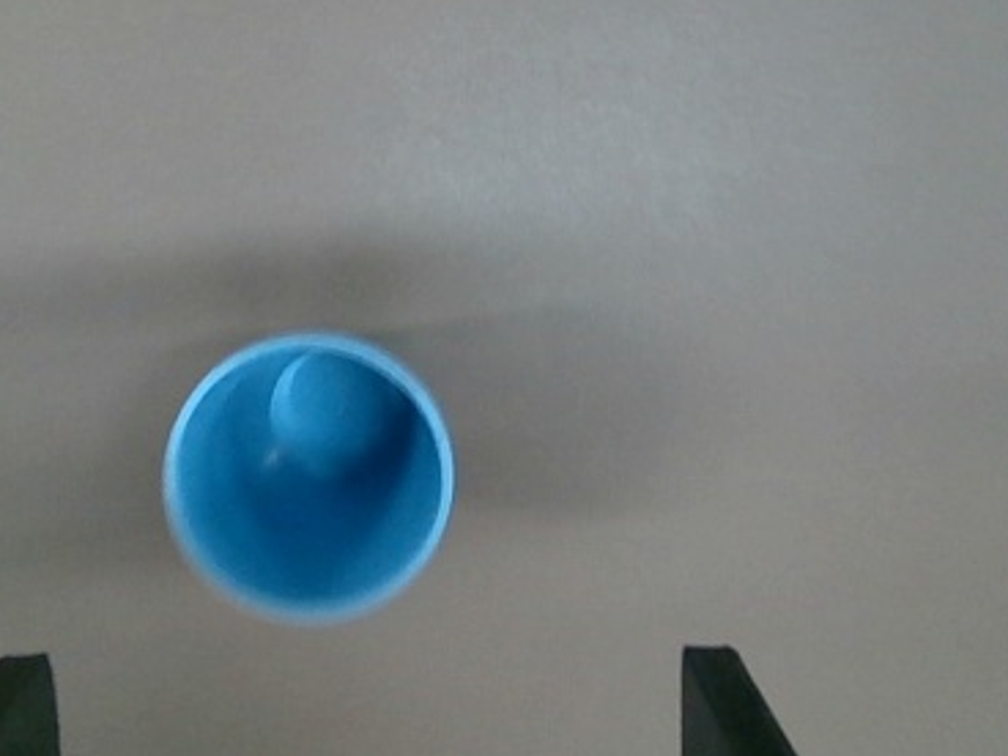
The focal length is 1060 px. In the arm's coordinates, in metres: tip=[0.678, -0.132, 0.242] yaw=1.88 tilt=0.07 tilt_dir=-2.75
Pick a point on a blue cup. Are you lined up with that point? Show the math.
Blue cup: pixel (308, 456)
Spot straight below the gripper: (409, 407)
Error right in the picture ≈ -0.040 m
Error up in the picture ≈ -0.020 m
Picture right, in the arm's axes = (cos(yaw), sin(yaw)) = (cos(1.88), sin(1.88)) = (-0.304, 0.953)
Picture up, in the arm's axes = (-sin(yaw), cos(yaw)) = (-0.953, -0.304)
Move = error right × picture right + error up × picture up = -0.040 × (-0.304, 0.953) + (-0.020) × (-0.953, -0.304) = (0.031, -0.032) m
Target = tip + move = (0.678, -0.132) + (0.031, -0.032) = (0.709, -0.164) m
Length of the move = √(0.031² + (-0.032)²) = 0.045 m
Lined up (within 0.02 m)? 0.045 ≥ 0.02, so no
